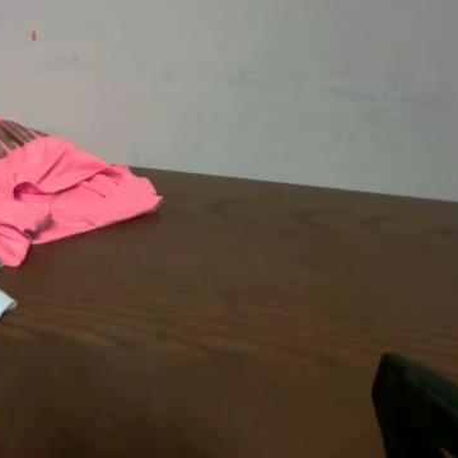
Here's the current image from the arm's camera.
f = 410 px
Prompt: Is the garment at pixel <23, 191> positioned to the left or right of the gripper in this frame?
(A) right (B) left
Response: (B) left

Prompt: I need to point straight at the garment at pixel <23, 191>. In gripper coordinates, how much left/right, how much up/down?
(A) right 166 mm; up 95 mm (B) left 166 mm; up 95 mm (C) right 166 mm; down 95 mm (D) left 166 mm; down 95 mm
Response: (D) left 166 mm; down 95 mm

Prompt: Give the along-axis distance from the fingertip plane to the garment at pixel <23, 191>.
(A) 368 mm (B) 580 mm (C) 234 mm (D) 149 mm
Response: (A) 368 mm

